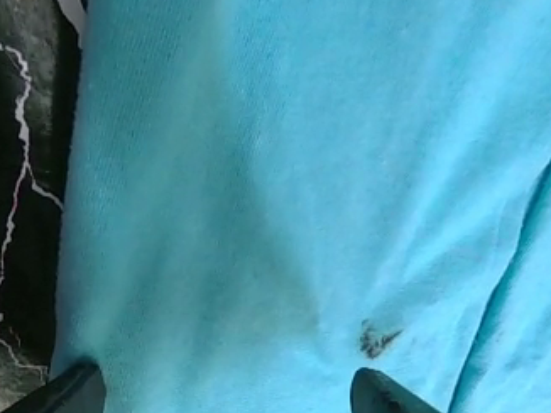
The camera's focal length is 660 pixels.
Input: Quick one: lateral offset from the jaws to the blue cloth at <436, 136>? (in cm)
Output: Seen from the wrist camera, the blue cloth at <436, 136> is offset from the fingertips by 4.7 centimetres right.
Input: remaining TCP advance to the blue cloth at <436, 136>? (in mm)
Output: Along where the gripper points, the separation between its tips and the blue cloth at <436, 136> is 39 millimetres.
